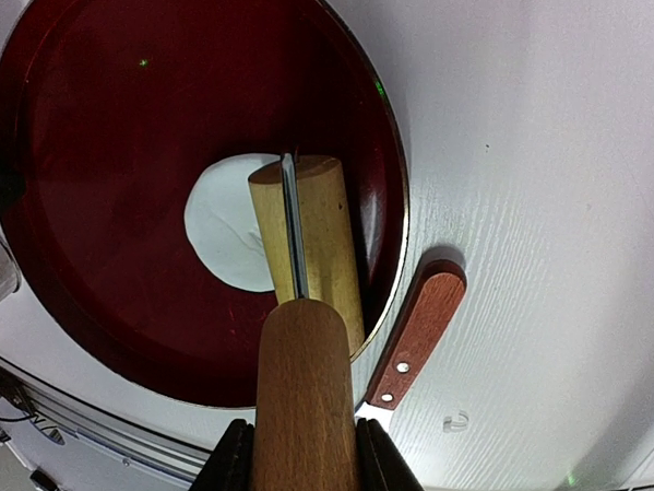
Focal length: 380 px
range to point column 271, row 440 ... 74 mm
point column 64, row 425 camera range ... 388 mm
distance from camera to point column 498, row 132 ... 162 mm
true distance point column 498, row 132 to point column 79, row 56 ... 244 mm
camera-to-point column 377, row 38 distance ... 155 mm
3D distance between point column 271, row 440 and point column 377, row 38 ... 163 mm
